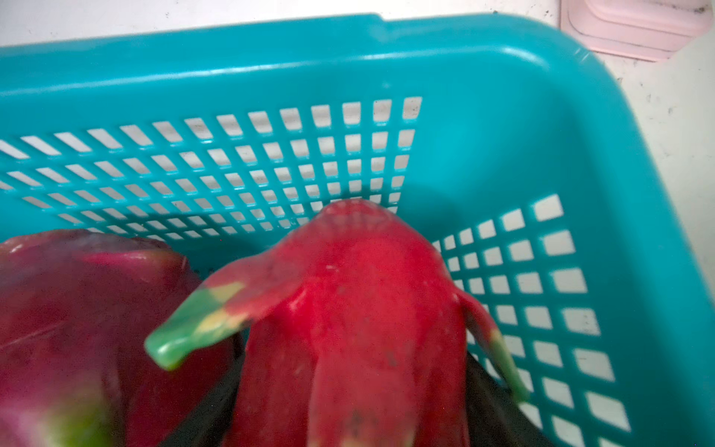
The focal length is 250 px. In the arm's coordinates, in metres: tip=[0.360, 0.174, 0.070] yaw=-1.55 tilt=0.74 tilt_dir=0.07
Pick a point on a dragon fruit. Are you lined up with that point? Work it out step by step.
Dragon fruit: pixel (348, 290)
Where the gripper would land if lowered vertically: (353, 362)
Gap right in the picture ≈ -0.001 m
Gap up in the picture ≈ 0.024 m
Picture right, in the arm's axes = (cos(yaw), sin(yaw)) = (cos(-1.55), sin(-1.55)) = (0.021, -1.000)
Picture up, in the arm's axes = (-sin(yaw), cos(yaw)) = (1.000, 0.021)
Move = gap right * picture right + gap up * picture up = -0.001 * (0.021, -1.000) + 0.024 * (1.000, 0.021) = (0.024, 0.002) m
Goal = tip + move = (0.360, 0.174) + (0.024, 0.002) = (0.384, 0.176) m
Length of the move = sqrt(0.024^2 + 0.002^2) = 0.024 m
Lined up (within 0.02 m)? 0.024 >= 0.02, so no
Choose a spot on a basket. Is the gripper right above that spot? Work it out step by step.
Basket: pixel (502, 96)
Where the gripper would land if lowered vertically: (353, 362)
Gap right in the picture ≈ 0.049 m
Gap up in the picture ≈ 0.079 m
Picture right, in the arm's axes = (cos(yaw), sin(yaw)) = (cos(-1.55), sin(-1.55)) = (0.021, -1.000)
Picture up, in the arm's axes = (-sin(yaw), cos(yaw)) = (1.000, 0.021)
Move = gap right * picture right + gap up * picture up = 0.049 * (0.021, -1.000) + 0.079 * (1.000, 0.021) = (0.080, -0.047) m
Goal = tip + move = (0.360, 0.174) + (0.080, -0.047) = (0.440, 0.127) m
Length of the move = sqrt(0.080^2 + (-0.047)^2) = 0.093 m
Lined up (within 0.02 m)? 0.093 >= 0.02, so no
